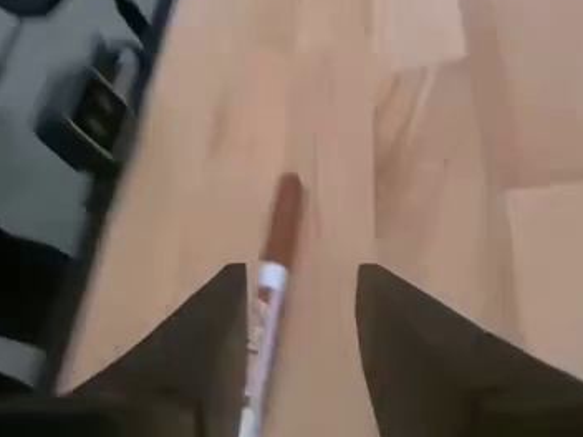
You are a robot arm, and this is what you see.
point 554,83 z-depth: 23.4 cm
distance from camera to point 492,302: 19.7 cm
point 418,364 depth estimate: 7.8 cm
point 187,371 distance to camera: 6.3 cm
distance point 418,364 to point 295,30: 27.8 cm
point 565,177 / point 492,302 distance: 5.8 cm
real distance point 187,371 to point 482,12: 26.5 cm
